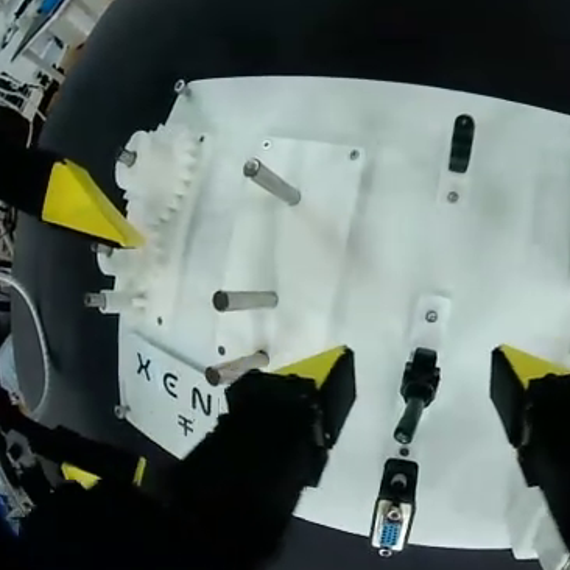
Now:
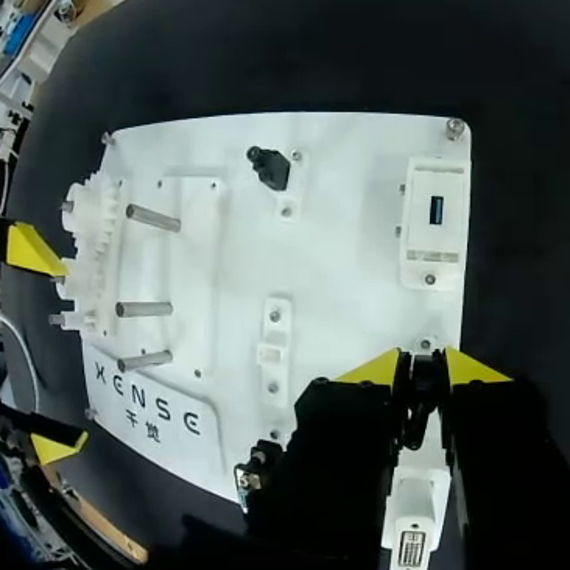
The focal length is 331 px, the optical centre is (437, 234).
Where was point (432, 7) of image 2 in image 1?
[569, 14]
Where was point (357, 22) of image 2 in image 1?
[500, 13]
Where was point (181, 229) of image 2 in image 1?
[301, 202]
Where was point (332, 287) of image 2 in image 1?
[501, 283]
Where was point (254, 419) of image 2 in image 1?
[381, 434]
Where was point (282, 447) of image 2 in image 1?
[416, 461]
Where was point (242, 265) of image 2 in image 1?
[387, 253]
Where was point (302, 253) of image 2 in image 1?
[469, 244]
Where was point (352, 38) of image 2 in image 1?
[499, 27]
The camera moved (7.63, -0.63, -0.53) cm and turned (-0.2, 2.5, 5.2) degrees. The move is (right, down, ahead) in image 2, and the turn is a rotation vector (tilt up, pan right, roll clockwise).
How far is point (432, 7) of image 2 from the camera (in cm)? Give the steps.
In image 1: (569, 14)
Lens distortion: too large to triangulate
Depth by eye ~ 19.4 cm
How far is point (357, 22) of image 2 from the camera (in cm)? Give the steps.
In image 1: (500, 13)
Lens distortion: too large to triangulate
Depth by eye ~ 19.0 cm
